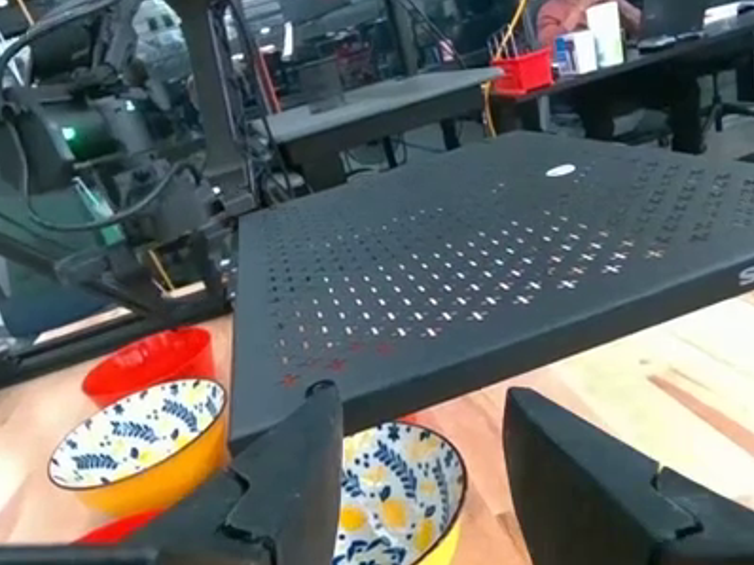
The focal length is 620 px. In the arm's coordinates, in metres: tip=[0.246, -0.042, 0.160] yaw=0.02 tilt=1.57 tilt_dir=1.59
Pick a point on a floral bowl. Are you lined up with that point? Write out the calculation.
Floral bowl: pixel (398, 507)
Going straight down, the gripper lands: below the image
Error right in the image ~ -0.038 m
Error up in the image ~ 0.174 m
Image right, in the arm's axes = (cos(yaw), sin(yaw)) = (cos(0.02), sin(0.02)) = (1.000, 0.020)
Image up, in the arm's axes = (-sin(yaw), cos(yaw)) = (-0.020, 1.000)
Move = error right * image right + error up * image up = -0.038 * (1.000, 0.020) + 0.174 * (-0.020, 1.000) = (-0.041, 0.173) m
Goal = tip + move = (0.246, -0.042) + (-0.041, 0.173) = (0.205, 0.131) m
Length of the move = sqrt((-0.041)**2 + 0.173**2) = 0.178 m
Lined up (within 0.02 m)? 0.178 >= 0.02, so no
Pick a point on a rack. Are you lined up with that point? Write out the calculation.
Rack: pixel (550, 251)
Going straight down, the gripper lands: below the image
Error right in the image ~ 0.057 m
Error up in the image ~ 0.134 m
Image right, in the arm's axes = (cos(yaw), sin(yaw)) = (cos(0.02), sin(0.02)) = (1.000, 0.020)
Image up, in the arm's axes = (-sin(yaw), cos(yaw)) = (-0.020, 1.000)
Move = error right * image right + error up * image up = 0.057 * (1.000, 0.020) + 0.134 * (-0.020, 1.000) = (0.054, 0.135) m
Goal = tip + move = (0.246, -0.042) + (0.054, 0.135) = (0.300, 0.093) m
Length of the move = sqrt(0.054**2 + 0.135**2) = 0.145 m
Lined up (within 0.02 m)? 0.145 >= 0.02, so no
